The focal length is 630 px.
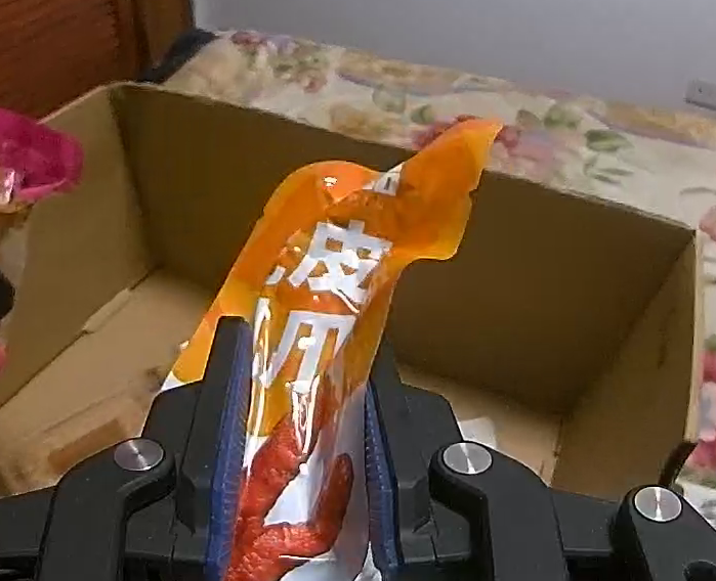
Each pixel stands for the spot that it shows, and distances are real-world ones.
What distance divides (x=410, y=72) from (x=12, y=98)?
795 mm

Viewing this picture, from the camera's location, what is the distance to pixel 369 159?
0.896ft

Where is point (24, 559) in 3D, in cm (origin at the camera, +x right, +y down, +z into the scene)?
(-4.0, 3.6, 6.6)

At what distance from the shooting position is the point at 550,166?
40.58 inches

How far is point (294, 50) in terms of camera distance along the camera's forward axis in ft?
4.091

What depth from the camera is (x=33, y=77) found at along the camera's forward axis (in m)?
0.961

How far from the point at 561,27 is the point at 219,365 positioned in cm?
196.1

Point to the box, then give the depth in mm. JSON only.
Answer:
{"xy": [519, 250], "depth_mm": 267}

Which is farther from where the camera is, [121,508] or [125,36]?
[125,36]

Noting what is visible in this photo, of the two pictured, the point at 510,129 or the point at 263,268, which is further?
the point at 510,129

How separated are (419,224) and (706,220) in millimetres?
962

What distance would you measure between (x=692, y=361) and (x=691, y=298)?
1.30 inches

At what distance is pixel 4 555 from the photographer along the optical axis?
6.5cm

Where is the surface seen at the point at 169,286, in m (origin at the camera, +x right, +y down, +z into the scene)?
(-0.114, 0.000, 0.374)

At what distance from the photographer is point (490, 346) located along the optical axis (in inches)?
12.06

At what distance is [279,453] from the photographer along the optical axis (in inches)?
4.35

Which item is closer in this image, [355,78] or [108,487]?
[108,487]

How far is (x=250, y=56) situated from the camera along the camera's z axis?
115.3cm
